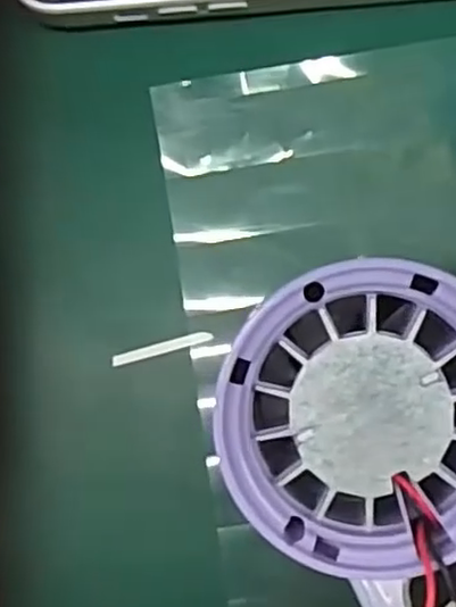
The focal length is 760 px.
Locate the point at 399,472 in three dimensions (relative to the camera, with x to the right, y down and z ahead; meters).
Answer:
(0.036, 0.035, 0.155)

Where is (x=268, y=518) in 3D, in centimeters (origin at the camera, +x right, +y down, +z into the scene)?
(0.9, 4.4, 15.3)

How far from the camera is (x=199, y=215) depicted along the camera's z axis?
224 mm

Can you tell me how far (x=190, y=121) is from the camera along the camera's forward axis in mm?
221

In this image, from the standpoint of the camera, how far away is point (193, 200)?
0.735 feet

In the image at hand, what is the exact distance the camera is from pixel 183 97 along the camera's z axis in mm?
222

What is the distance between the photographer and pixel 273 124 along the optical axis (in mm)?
221

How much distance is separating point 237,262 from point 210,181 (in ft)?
0.082

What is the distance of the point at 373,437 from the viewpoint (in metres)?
0.156

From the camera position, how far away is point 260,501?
0.507 feet

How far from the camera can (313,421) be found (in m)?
0.157

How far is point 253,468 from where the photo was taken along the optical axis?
0.515 feet

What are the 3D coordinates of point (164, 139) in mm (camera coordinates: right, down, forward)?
(-18, -48, 222)

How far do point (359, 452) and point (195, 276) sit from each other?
0.280 feet

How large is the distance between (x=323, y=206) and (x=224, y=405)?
0.087 metres
